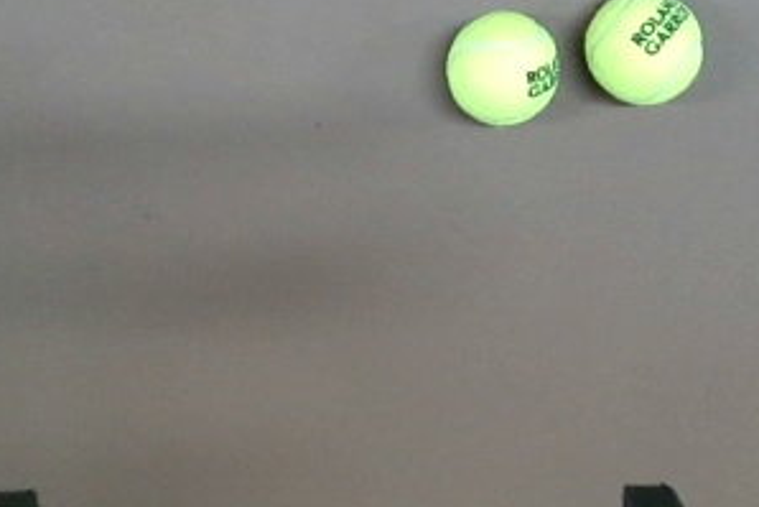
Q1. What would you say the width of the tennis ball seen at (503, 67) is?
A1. Approx. 6.6 cm

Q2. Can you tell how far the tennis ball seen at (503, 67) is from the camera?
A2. Approx. 57.1 cm

